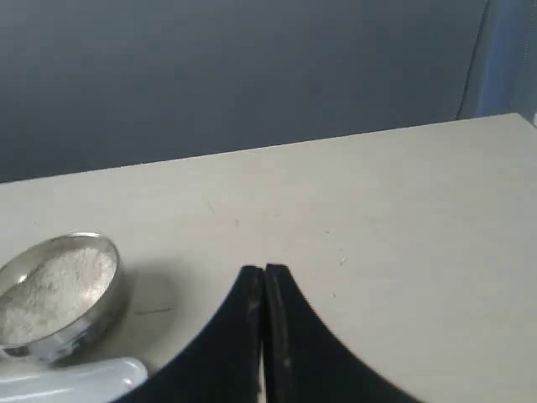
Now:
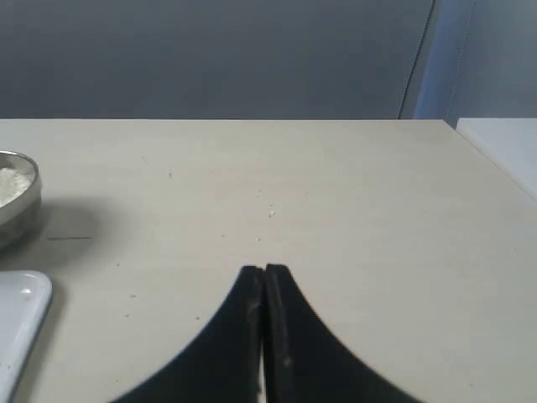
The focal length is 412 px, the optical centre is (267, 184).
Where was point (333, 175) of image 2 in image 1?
[400, 214]
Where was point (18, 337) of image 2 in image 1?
out of view
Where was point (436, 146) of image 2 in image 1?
[509, 165]
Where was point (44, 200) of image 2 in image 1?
[126, 270]
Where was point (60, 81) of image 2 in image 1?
[120, 125]
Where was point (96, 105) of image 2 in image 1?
[155, 142]
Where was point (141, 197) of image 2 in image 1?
[212, 258]
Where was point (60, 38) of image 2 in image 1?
[116, 85]
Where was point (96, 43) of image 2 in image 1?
[149, 85]
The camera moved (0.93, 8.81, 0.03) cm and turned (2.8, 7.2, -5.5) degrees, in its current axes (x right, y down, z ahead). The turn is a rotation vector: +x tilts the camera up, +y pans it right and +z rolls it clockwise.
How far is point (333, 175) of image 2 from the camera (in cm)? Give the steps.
Match in image 1: (400, 214)
Lens distortion: small
Without the rotation = (400, 214) rotated by (-2.8, -7.2, 5.5) degrees = (341, 243)
Disparity in y = 243 - 175 = 68 px
Pixels from centre = 243 - 184 = 59 px
Depth = (focal length * move down - pixels from centre * move ahead) / disparity = (412 * 8.81 - 59 * 0.03) / 68 = (3629.72 - 1.77) / 68 = 3627.95 / 68 = 53.4 cm
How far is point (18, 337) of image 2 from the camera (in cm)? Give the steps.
Match in image 1: out of view, so can't triangulate
Depth by eye ~ 31.3 cm
